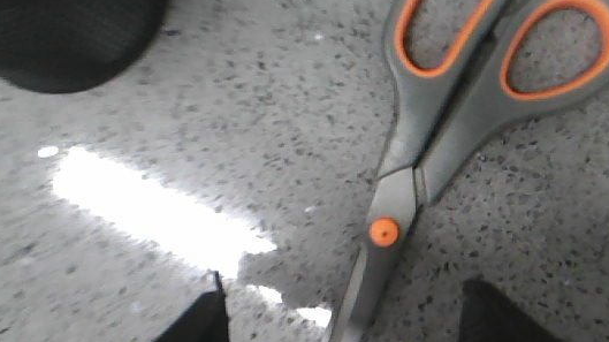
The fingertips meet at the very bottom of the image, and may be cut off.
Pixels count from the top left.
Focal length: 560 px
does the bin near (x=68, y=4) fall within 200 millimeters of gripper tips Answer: yes
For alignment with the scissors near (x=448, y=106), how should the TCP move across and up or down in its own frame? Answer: right 35 millimeters / up 25 millimeters
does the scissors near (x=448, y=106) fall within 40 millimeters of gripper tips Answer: no
